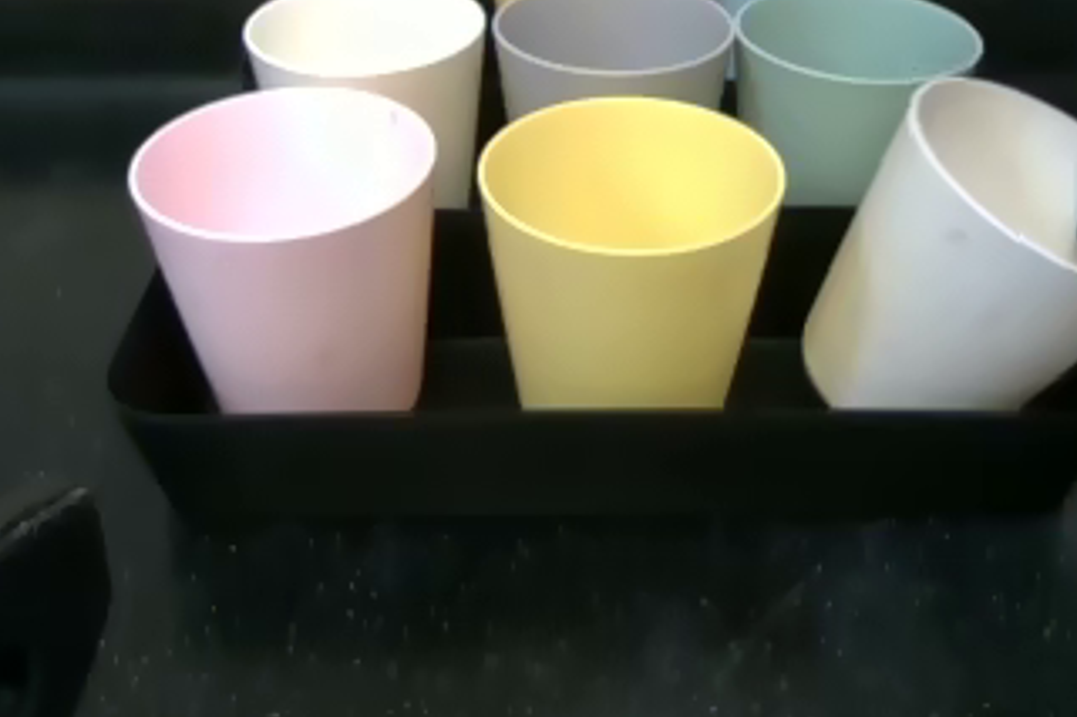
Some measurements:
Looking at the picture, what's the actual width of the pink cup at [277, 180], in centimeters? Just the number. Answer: 6.4
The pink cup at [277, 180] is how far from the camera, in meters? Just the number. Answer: 0.305
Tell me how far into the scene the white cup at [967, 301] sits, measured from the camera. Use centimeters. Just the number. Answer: 25.2
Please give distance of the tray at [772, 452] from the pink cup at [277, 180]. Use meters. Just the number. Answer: 0.153
